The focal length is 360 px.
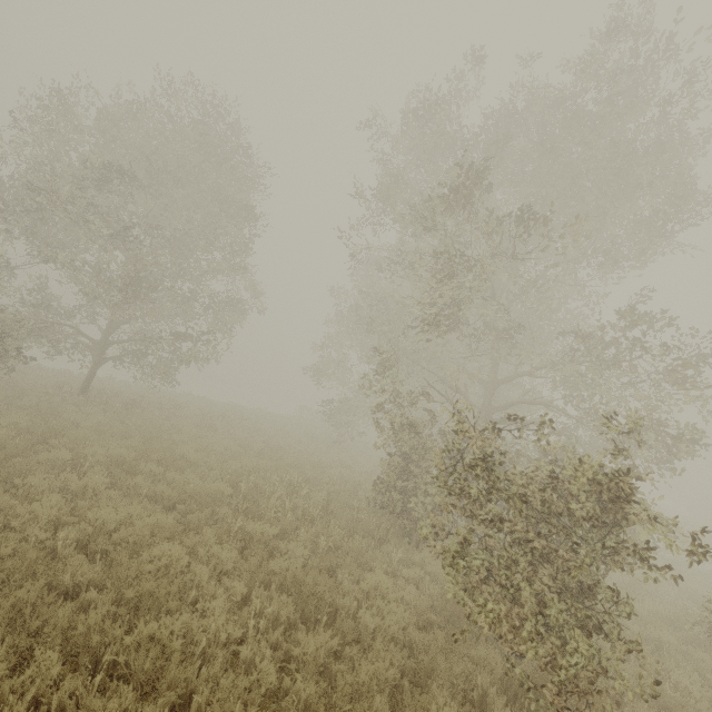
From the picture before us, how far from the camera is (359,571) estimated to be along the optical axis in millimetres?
7113

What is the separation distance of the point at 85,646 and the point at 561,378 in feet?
39.9

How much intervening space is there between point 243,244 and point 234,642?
14.7 m

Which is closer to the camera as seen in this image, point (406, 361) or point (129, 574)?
point (129, 574)

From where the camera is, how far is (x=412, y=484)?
10.2m

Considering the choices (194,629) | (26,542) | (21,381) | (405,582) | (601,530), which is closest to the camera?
(194,629)

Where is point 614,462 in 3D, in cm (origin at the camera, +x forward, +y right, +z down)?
(497, 361, 148)

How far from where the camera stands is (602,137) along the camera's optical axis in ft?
35.2

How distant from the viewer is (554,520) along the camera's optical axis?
492 cm

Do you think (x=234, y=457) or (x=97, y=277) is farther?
(x=97, y=277)

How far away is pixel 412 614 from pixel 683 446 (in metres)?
8.74

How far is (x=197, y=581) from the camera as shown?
17.7 feet

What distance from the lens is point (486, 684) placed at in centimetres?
494

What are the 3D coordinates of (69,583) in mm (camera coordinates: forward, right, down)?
(4801, -3863, 3068)

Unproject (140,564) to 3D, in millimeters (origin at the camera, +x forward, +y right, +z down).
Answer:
(5496, -3323, 3220)

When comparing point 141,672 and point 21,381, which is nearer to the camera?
point 141,672

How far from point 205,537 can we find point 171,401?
17345 millimetres

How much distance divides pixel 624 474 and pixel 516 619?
2.26m

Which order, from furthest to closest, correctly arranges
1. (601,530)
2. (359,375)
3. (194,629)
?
(359,375) → (601,530) → (194,629)

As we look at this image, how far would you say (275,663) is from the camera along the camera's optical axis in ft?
15.1

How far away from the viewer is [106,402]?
15547 mm

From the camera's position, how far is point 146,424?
14.0 m
